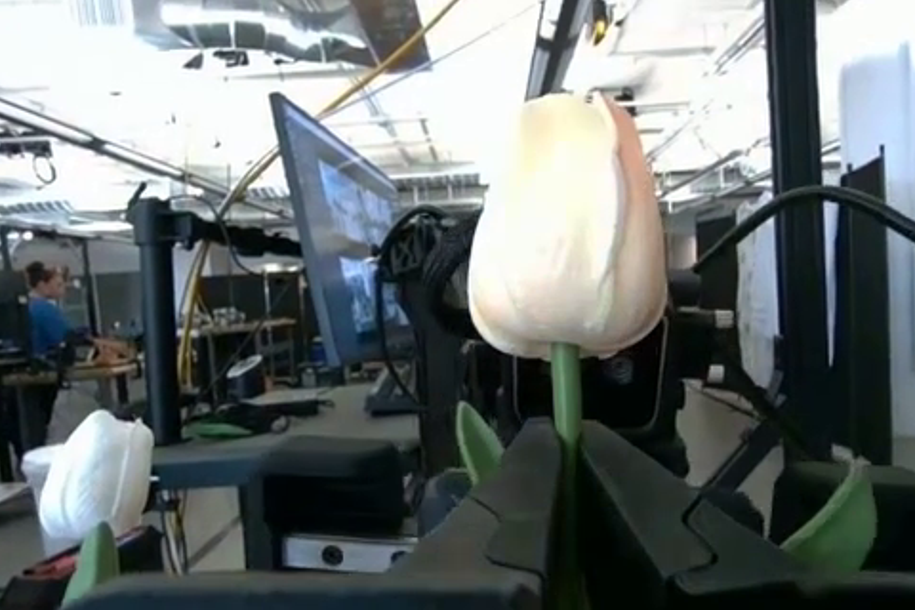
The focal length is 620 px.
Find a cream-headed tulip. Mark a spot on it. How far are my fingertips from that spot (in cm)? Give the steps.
Where the fingertips would meet: pixel (567, 445), depth ≈ 11.0 cm
Cream-headed tulip: pixel (567, 267), depth ≈ 9.3 cm
Ahead = object depth - fingertip depth = 9.3 - 11.0 = -1.7 cm
Right of the fingertips ≈ -0.2 cm
Down from the fingertips ≈ -3.0 cm
Straight-line distance = √(ahead² + right² + down²) = √((-1.7)² + (-0.2)² + (-3.0)²) = 3.5 cm
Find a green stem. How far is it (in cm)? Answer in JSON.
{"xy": [567, 353], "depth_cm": 10.0}
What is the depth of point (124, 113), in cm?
418.7
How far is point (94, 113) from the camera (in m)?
4.095
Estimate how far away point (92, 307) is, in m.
4.507
